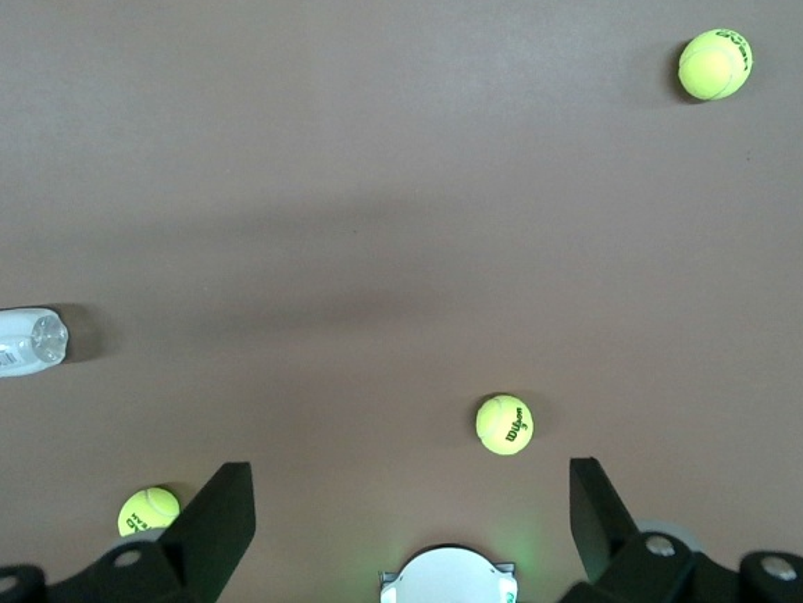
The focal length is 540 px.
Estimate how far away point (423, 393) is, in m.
0.671
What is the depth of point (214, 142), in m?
0.583
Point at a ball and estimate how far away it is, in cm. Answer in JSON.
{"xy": [717, 60], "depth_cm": 51.5}
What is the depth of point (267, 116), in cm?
57.6
